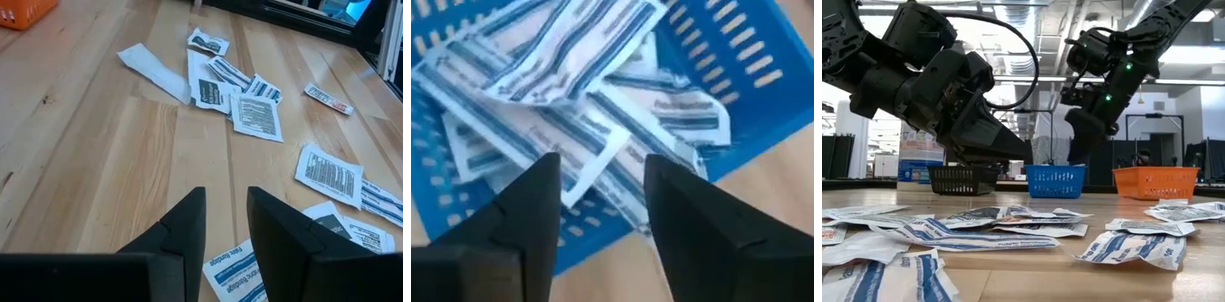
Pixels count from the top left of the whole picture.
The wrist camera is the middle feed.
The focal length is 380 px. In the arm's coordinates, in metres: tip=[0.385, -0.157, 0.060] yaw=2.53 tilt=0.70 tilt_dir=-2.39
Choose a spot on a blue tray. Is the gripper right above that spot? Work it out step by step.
Blue tray: pixel (754, 67)
Spot straight below the gripper: (563, 190)
Gap right in the image ~ 0.082 m
Gap up in the image ~ 0.052 m
Image right, in the arm's axes = (cos(yaw), sin(yaw)) = (cos(2.53), sin(2.53)) = (-0.819, 0.574)
Image up, in the arm's axes = (-sin(yaw), cos(yaw)) = (-0.574, -0.819)
Move = gap right * image right + gap up * image up = 0.082 * (-0.819, 0.574) + 0.052 * (-0.574, -0.819) = (-0.097, 0.004) m
Target = tip + move = (0.385, -0.157) + (-0.097, 0.004) = (0.288, -0.153) m
Length of the move = sqrt((-0.097)**2 + 0.004**2) = 0.097 m
Lined up (within 0.02 m)? 0.097 >= 0.02, so no
